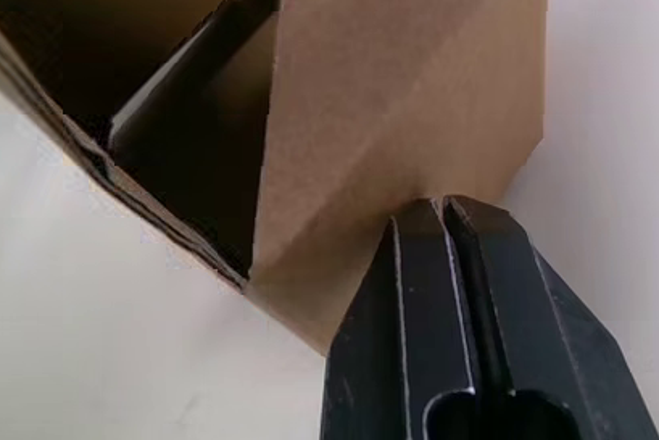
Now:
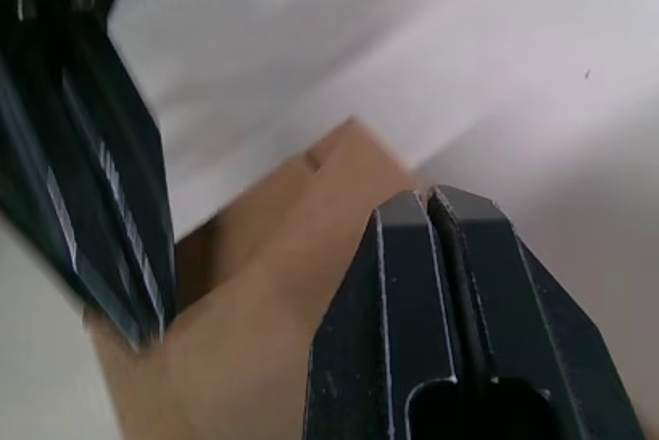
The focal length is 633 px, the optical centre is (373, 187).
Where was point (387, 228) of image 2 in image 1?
on the gripper
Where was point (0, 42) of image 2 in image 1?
out of view
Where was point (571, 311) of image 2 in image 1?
on the gripper
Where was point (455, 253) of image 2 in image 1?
on the gripper
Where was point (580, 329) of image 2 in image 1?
on the gripper
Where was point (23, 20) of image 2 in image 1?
out of view
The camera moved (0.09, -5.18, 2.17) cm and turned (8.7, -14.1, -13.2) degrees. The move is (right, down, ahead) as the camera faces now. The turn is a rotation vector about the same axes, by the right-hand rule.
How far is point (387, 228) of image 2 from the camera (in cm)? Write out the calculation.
Same point in image 1: it moves with the camera, so can't triangulate
Estimated depth ≈ 8.0 cm
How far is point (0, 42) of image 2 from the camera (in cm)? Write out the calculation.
Same point in image 1: out of view, so can't triangulate
Estimated depth ≈ 12.9 cm
